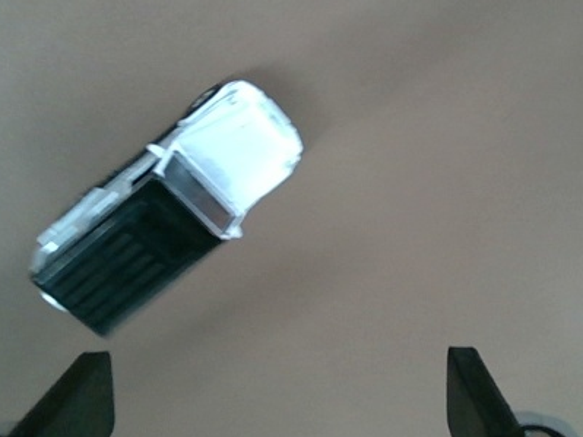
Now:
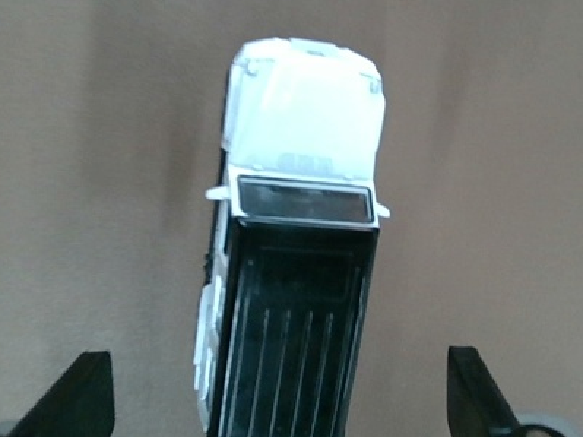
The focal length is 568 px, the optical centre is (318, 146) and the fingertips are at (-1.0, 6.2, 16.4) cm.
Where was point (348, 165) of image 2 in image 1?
[237, 192]
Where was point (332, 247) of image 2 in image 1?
[190, 231]
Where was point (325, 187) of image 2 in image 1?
[215, 194]
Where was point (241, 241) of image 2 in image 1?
[147, 187]
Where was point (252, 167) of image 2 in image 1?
[187, 151]
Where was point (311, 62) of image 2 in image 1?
[267, 123]
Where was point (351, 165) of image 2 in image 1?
[239, 194]
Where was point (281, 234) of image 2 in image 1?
[172, 201]
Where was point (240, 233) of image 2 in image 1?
[150, 181]
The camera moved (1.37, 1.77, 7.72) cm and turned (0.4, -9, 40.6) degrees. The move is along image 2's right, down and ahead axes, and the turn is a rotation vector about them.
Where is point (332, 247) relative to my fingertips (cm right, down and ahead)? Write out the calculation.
In image 1: (190, 231)
Lens distortion: small
Corrected for the turn = (190, 231) rotated by (-0.4, 9, -40.6) degrees = (360, 266)
Disparity in x = 360 - 332 = 28 px
Pixels from centre = 360 - 318 = 42 px
Depth = (focal length · move right - pixels from centre · move ahead) / disparity = (568 · 1.37 - 42 · 7.72) / 28 = (778.16 - 324.24) / 28 = 453.92 / 28 = 16.2 cm
Right of the camera = (x - centre x) · depth / focal length = (332 - 318) · 16.2 / 568 = 0.4 cm
Down from the camera = (y - centre y) · depth / focal length = (247 - 146) · 16.2 / 568 = 2.9 cm
From the fingertips = (right, down, depth) - fingertips = (0.4, 2.9, 16.2) - (-1.0, 6.2, 16.4) = (1.4, -3.3, -0.2) cm
If I closed now, would that point be between the fingertips? no
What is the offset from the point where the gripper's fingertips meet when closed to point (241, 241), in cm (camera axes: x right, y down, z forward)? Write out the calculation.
In image 1: (147, 187)
Lens distortion: small
Corrected for the turn = (147, 187) rotated by (-0.4, 9, -40.6) degrees = (300, 258)
Disparity in x = 300 - 241 = 59 px
Pixels from centre = 300 - 318 = -18 px
Depth = (focal length · move right - pixels from centre · move ahead) / disparity = (568 · 1.37 - (-18) · 7.72) / 59 = (778.16 - (-138.96)) / 59 = 917.12 / 59 = 15.5 cm
Right of the camera = (x - centre x) · depth / focal length = (241 - 318) · 15.5 / 568 = -2.1 cm
Down from the camera = (y - centre y) · depth / focal length = (241 - 146) · 15.5 / 568 = 2.6 cm
From the fingertips = (right, down, depth) - fingertips = (-2.1, 2.6, 15.5) - (-1.0, 6.2, 16.4) = (-1.1, -3.6, -0.9) cm
If I closed now, would that point be between the fingertips? no
